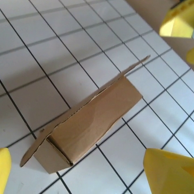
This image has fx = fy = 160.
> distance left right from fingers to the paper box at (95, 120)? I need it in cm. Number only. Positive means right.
2.4
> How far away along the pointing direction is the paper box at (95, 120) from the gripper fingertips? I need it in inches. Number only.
3.7
